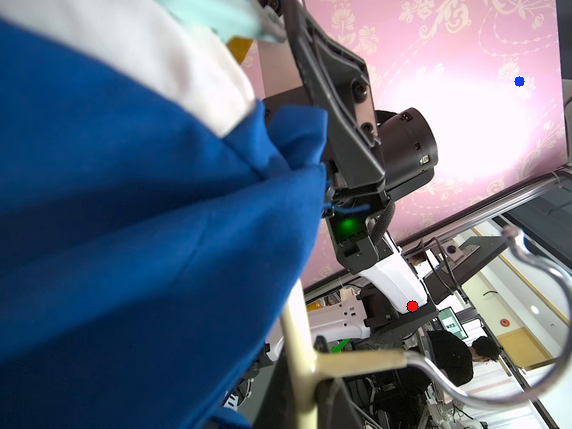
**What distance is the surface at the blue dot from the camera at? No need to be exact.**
About 508 millimeters.

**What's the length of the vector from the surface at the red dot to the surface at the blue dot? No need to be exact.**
About 558 millimeters.

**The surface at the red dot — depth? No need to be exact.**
About 383 millimeters.

